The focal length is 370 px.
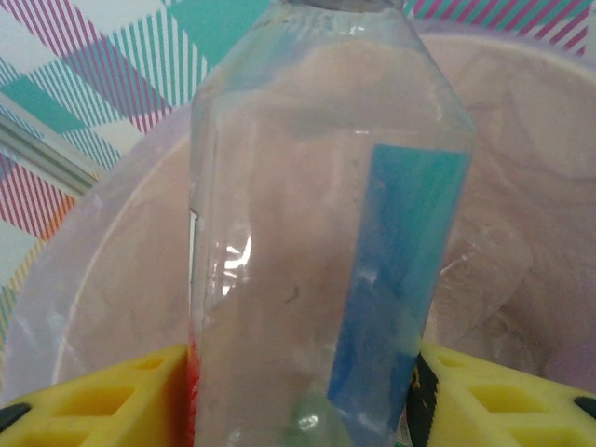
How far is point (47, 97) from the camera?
1.484ft

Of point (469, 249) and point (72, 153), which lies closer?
point (469, 249)

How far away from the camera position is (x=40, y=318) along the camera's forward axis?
187mm

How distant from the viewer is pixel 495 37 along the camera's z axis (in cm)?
15.2

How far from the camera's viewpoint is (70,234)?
0.209 m

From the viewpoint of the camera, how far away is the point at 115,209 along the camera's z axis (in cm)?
22.4

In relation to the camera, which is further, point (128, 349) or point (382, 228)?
point (128, 349)

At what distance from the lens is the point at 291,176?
7.0cm

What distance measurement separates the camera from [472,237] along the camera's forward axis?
27.4 centimetres

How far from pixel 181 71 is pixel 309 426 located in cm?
34.0

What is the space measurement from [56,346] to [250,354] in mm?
161

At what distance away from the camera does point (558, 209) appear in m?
0.169

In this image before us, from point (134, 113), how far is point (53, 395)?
0.416m

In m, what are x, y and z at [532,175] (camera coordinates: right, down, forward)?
(0.114, -0.024, 0.173)

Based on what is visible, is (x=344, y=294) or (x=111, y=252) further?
(x=111, y=252)

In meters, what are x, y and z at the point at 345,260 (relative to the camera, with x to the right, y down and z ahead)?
(0.010, 0.007, 0.071)

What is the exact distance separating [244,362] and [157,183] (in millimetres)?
191
